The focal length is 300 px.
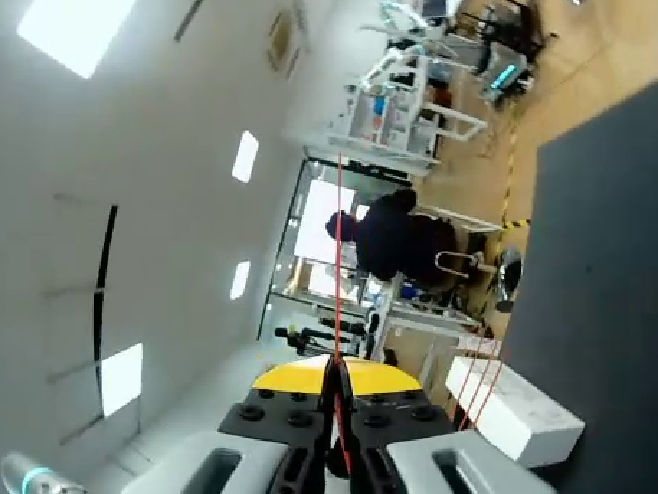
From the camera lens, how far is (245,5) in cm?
221.9

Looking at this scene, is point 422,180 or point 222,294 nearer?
point 222,294

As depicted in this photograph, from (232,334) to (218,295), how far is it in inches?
50.93

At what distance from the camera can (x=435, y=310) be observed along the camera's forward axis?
276.4 cm

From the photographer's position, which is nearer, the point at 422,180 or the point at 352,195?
the point at 352,195

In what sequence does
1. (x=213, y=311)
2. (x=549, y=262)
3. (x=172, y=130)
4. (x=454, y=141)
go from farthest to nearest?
(x=213, y=311) > (x=454, y=141) > (x=172, y=130) > (x=549, y=262)

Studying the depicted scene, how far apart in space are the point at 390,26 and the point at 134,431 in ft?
16.536

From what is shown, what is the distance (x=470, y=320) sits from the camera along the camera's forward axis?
211.8 cm

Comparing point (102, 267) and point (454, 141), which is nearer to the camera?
point (102, 267)

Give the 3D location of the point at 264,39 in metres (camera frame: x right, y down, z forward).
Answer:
(-0.790, -2.430, 2.921)

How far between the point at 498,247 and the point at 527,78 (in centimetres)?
136.9

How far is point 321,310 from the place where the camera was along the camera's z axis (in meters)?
6.146

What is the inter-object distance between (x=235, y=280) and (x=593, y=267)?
15.343ft

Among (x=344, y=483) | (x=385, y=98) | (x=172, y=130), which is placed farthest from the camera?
(x=385, y=98)

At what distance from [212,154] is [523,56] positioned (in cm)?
303.5

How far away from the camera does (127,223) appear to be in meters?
1.879

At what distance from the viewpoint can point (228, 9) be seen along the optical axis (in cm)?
201.4

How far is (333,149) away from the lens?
492.6 cm

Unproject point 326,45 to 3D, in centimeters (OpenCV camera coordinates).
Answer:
(-7.4, -355.7, 452.8)

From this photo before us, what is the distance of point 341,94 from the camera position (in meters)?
4.595

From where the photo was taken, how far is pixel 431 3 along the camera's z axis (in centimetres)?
160.5

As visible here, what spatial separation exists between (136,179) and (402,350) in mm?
3564

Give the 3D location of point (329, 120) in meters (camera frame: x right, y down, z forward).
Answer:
(-0.008, -2.063, 4.657)
